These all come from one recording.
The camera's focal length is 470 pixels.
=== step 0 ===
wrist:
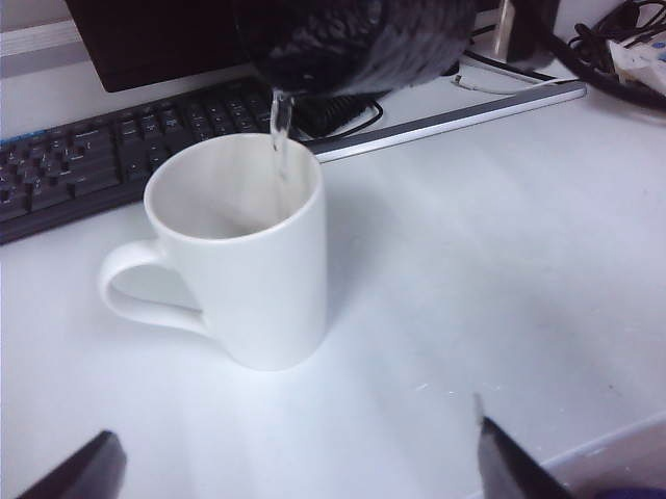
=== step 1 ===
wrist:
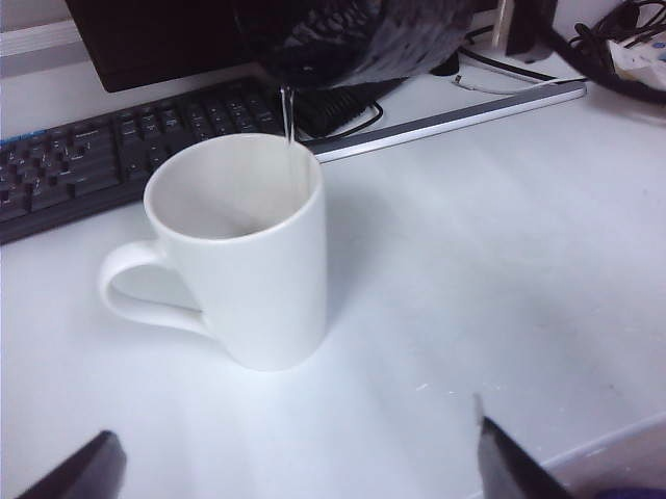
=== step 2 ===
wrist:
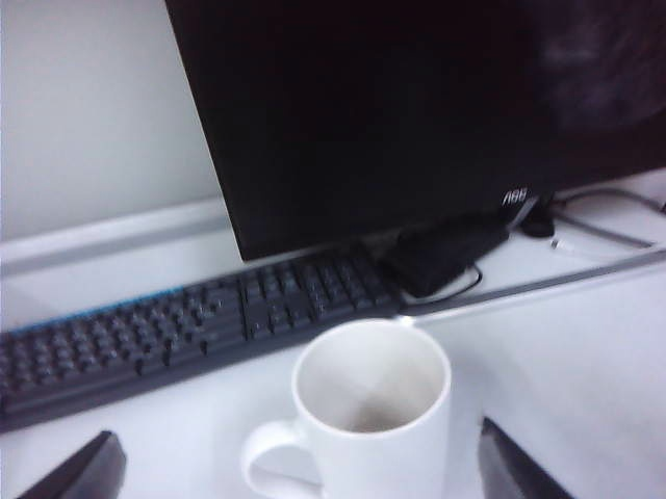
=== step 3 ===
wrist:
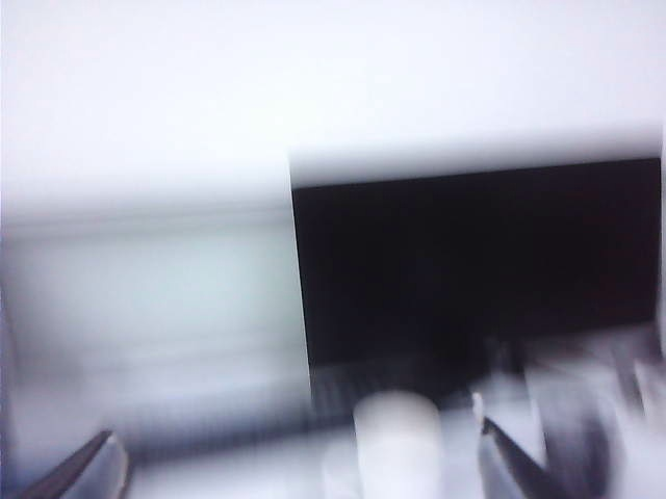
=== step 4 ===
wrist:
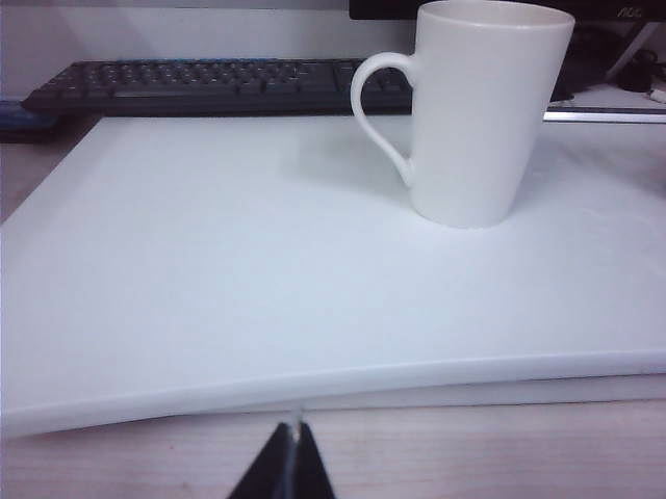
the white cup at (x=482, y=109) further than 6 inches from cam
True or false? True
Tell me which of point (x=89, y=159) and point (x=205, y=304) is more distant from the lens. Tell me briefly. Probably point (x=89, y=159).
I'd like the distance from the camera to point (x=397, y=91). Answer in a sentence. I'd say 18.0 inches.
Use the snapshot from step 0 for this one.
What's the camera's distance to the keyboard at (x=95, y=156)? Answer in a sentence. The keyboard at (x=95, y=156) sits about 16.5 inches away.
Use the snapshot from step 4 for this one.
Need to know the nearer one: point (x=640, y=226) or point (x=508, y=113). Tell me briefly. Point (x=508, y=113), by the look of it.
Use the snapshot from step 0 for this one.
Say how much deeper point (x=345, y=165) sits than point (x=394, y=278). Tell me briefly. 3.8 inches.
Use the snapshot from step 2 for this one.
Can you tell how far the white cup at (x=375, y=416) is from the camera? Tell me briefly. 12.2 inches or so.
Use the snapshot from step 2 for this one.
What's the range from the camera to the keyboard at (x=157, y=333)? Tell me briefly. 18.3 inches or so.
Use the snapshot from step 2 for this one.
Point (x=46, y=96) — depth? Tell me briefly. Around 17.1 inches.
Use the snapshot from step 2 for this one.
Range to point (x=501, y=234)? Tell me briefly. 21.4 inches, roughly.
